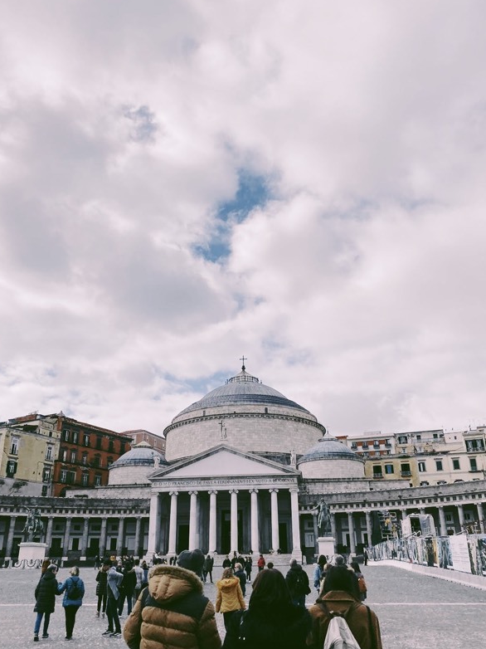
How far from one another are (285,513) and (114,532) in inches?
777

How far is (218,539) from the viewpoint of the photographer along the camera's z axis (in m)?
54.9

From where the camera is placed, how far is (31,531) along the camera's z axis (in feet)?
143

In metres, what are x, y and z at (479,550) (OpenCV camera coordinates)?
(9.99, 9.59, 22.50)

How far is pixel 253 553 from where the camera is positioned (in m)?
48.4

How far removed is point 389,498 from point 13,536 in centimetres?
3984

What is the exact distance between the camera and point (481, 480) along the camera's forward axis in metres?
53.4

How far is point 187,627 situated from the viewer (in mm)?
4412

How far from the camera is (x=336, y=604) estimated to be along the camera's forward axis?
469cm

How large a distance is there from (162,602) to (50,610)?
8759 mm

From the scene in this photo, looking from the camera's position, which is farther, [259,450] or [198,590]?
[259,450]

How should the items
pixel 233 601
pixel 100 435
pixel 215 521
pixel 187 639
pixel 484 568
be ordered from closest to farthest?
pixel 187 639 → pixel 233 601 → pixel 484 568 → pixel 215 521 → pixel 100 435

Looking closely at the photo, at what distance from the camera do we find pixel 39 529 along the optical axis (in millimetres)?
44015

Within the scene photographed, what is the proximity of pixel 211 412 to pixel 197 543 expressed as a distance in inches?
773

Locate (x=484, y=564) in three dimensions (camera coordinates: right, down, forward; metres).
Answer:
(9.97, 9.95, 21.98)

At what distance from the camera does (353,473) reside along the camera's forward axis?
6397 centimetres

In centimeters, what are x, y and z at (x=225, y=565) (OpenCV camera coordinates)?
(-117, 1583, 3450)

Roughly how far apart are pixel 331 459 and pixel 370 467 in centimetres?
1835

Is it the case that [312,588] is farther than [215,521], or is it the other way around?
[215,521]

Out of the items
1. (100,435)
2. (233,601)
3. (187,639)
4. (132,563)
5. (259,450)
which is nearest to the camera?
(187,639)

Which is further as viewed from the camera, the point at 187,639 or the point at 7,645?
the point at 7,645

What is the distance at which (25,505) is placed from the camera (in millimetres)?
54801

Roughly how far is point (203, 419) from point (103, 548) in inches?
763
